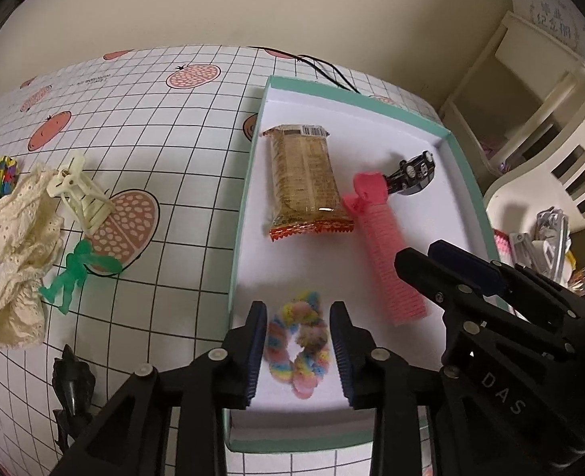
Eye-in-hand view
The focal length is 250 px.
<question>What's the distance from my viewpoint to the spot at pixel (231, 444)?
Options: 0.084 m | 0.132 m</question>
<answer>0.084 m</answer>
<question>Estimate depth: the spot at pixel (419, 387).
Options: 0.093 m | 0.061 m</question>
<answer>0.061 m</answer>
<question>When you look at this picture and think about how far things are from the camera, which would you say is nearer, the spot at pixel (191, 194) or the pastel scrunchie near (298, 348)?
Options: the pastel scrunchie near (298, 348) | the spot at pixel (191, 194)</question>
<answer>the pastel scrunchie near (298, 348)</answer>
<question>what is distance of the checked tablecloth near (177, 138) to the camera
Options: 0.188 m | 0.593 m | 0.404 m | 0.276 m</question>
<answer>0.188 m</answer>
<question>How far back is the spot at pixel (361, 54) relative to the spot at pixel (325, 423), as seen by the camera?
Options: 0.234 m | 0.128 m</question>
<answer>0.234 m</answer>
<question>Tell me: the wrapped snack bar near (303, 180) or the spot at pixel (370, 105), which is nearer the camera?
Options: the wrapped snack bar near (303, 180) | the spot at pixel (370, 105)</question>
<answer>the wrapped snack bar near (303, 180)</answer>
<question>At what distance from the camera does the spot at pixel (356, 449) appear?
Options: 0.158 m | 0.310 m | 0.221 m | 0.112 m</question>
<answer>0.112 m</answer>
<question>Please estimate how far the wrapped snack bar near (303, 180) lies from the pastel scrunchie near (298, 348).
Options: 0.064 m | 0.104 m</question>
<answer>0.104 m</answer>
